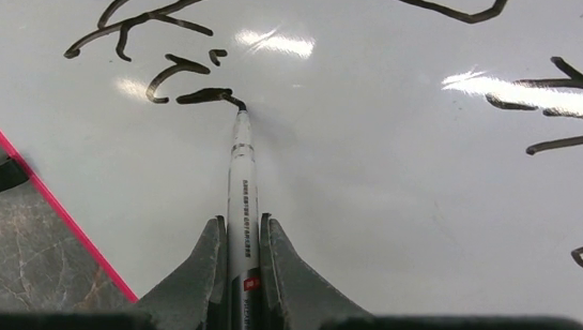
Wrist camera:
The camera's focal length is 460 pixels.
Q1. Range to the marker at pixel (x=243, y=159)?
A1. approximately 0.163 m

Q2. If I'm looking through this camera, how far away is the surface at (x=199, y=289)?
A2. approximately 0.087 m

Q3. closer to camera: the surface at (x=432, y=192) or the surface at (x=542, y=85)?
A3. the surface at (x=542, y=85)

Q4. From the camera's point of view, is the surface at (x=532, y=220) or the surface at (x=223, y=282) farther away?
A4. the surface at (x=532, y=220)

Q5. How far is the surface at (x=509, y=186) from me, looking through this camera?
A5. approximately 0.182 m

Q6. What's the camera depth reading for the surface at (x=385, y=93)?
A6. approximately 0.175 m

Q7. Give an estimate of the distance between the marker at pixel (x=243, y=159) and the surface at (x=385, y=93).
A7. approximately 0.058 m

